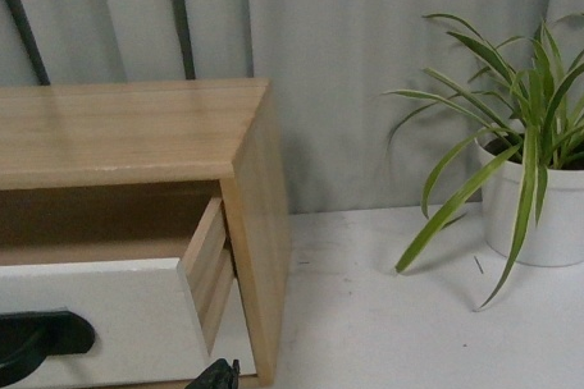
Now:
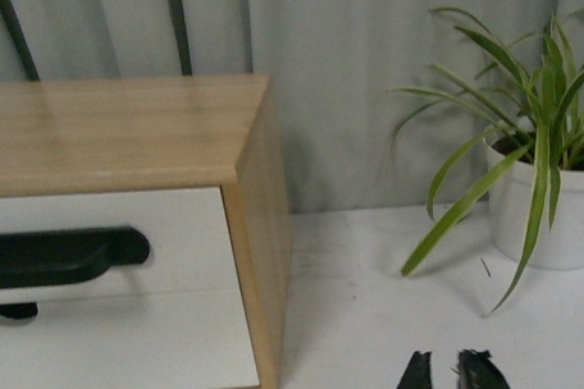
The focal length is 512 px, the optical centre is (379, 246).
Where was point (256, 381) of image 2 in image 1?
[253, 371]
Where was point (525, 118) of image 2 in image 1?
[517, 120]
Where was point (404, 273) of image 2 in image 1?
[398, 269]
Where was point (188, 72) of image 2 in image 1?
[192, 76]
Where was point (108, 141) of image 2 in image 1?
[113, 139]
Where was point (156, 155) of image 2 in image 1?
[159, 152]
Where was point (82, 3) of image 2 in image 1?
[90, 10]
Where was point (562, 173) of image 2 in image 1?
[550, 171]
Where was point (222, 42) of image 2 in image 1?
[223, 47]
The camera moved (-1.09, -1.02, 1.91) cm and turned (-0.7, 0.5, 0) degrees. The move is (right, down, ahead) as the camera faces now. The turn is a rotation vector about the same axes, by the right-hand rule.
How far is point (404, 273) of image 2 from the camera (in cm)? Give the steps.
Same point in image 1: (398, 269)
Lens distortion: small
Corrected for the turn = (398, 269) rotated by (0.7, -0.5, 0) degrees = (394, 263)
Parallax in x = 394 - 404 = -10 px
Pixels from centre = 394 - 379 = 15 px
Depth = (focal length * move right - pixels from centre * move ahead) / parallax = (512 * (-1.09) - 15 * 1.91) / (-10) = (-558.08 - 28.65) / (-10) = -586.73 / (-10) = 58.7 cm
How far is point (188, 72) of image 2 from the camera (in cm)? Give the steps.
Same point in image 1: (192, 76)
Lens distortion: small
Corrected for the turn = (192, 76) rotated by (0.7, -0.5, 0) degrees = (186, 68)
Parallax in y = 68 - 72 = -4 px, too small to triangulate
Estimated depth ~ 59.6 cm
